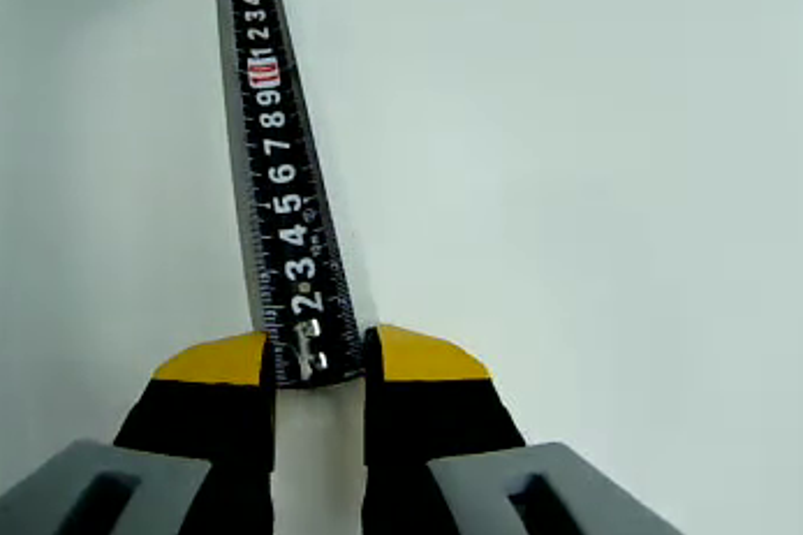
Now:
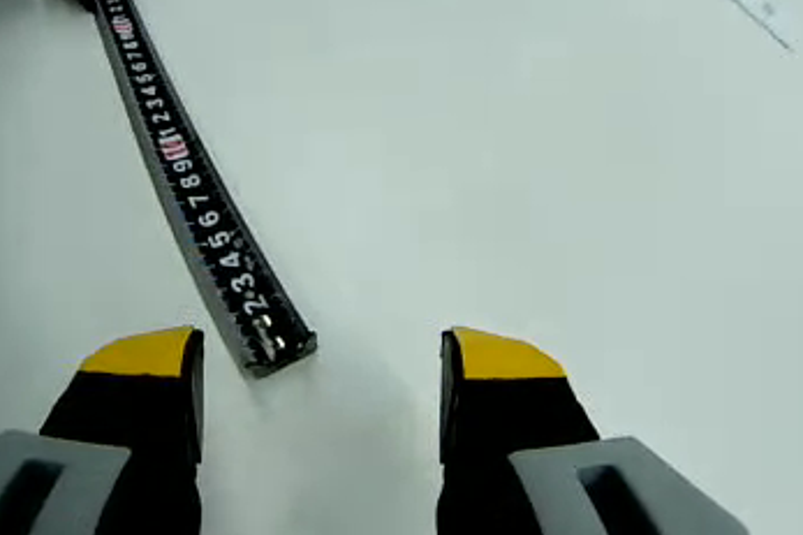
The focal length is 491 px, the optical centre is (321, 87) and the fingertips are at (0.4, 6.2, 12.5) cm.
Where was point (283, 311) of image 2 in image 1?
[340, 322]
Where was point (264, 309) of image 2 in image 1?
[317, 311]
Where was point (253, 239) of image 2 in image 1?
[329, 214]
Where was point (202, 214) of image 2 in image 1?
[275, 165]
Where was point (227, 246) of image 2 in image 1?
[295, 216]
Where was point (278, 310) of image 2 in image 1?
[334, 320]
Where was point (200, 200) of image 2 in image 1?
[277, 146]
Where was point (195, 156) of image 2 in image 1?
[286, 89]
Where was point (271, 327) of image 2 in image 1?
[318, 339]
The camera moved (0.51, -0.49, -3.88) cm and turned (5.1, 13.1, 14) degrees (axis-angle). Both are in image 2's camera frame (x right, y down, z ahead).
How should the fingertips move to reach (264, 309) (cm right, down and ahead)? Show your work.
In image 1: (317, 311)
Lens distortion: too large to triangulate
Estimated depth ≈ 15.5 cm
Right of the camera ≈ -1.9 cm
Down from the camera ≈ 7.6 cm
Offset = (right, down, depth) - fingertips = (-1.9, 7.6, 15.5) - (0.4, 6.2, 12.5) = (-2.3, 1.4, 3.0) cm
Between the fingers? no
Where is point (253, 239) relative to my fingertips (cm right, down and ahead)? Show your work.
In image 1: (329, 214)
Lens distortion: too large to triangulate
Estimated depth ≈ 17.6 cm
Right of the camera ≈ -2.5 cm
Down from the camera ≈ 5.7 cm
Offset = (right, down, depth) - fingertips = (-2.5, 5.7, 17.6) - (0.4, 6.2, 12.5) = (-2.9, -0.5, 5.1) cm
Between the fingers? no
